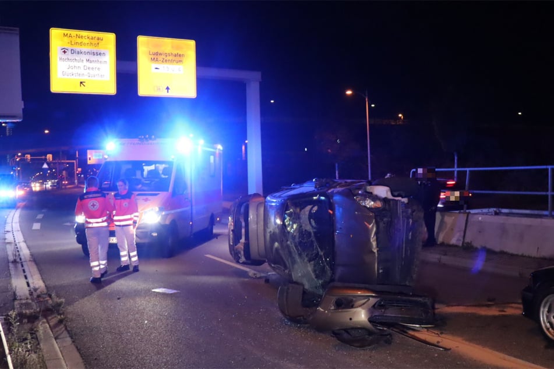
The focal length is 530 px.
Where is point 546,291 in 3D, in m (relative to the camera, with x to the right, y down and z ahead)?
(3.00, 1.20, 5.85)

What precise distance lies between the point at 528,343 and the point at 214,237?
34.9 ft

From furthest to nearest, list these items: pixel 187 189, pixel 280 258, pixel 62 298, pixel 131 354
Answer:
pixel 187 189
pixel 62 298
pixel 280 258
pixel 131 354

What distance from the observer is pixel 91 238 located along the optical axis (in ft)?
31.3

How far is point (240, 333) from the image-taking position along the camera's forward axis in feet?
20.8

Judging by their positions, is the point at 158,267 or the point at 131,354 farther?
the point at 158,267

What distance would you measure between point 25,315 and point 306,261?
3857 millimetres

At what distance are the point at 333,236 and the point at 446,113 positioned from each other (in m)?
34.5

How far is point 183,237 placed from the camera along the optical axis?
1265 centimetres

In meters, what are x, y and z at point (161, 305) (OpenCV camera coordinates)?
(-1.70, 1.78, 7.70)

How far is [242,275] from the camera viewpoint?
9.95m

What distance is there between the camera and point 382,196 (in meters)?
6.18

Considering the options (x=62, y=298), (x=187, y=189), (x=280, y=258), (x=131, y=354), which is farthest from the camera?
(x=187, y=189)

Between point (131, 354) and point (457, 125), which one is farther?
point (457, 125)

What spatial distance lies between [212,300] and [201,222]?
6.24 meters

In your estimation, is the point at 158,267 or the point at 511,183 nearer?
the point at 158,267

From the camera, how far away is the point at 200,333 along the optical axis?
6391 millimetres

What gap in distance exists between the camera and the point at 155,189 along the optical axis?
39.4ft

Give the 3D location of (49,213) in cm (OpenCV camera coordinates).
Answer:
(-1089, 138, 2520)

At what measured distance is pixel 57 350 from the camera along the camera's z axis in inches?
223

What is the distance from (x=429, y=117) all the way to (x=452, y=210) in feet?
119

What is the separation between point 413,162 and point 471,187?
55.2 ft

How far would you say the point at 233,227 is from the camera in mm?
8172
